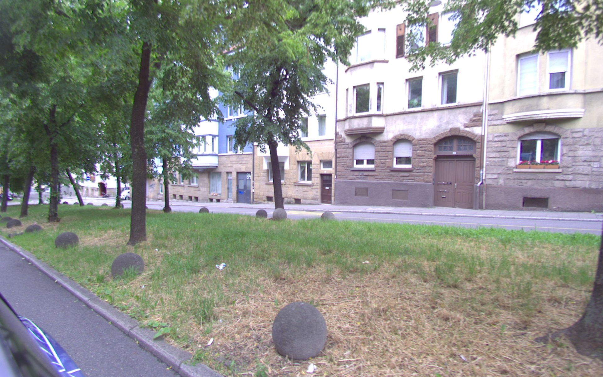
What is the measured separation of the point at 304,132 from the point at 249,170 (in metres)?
17.1

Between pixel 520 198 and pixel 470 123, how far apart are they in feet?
13.8

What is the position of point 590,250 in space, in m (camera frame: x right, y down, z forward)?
(4.42, 0.93, 4.72)

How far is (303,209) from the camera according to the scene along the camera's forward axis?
20.2 meters

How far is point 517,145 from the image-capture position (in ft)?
48.2

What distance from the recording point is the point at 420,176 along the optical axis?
17662mm

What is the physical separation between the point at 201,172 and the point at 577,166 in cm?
2906

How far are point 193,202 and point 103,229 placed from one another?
79.7 feet

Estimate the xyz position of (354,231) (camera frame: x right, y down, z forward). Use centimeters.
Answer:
(127, 94, 690)

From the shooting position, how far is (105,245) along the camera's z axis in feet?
24.0

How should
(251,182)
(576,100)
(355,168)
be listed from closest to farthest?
(576,100) < (355,168) < (251,182)

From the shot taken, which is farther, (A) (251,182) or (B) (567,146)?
(A) (251,182)

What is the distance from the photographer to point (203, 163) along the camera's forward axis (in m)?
30.5

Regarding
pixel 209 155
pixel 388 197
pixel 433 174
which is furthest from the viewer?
pixel 209 155

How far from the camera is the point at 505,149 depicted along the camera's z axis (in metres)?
15.0

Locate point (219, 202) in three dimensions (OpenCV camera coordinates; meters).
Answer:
(-7.57, 1.45, 30.65)

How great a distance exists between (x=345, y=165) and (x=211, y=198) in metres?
16.0

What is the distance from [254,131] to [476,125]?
1133 centimetres

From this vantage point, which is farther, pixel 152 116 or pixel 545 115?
pixel 545 115

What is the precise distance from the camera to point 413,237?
5.95 m

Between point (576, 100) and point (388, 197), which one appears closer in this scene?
point (576, 100)

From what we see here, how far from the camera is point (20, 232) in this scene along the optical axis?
10.8m

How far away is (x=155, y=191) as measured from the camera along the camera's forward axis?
39461 mm
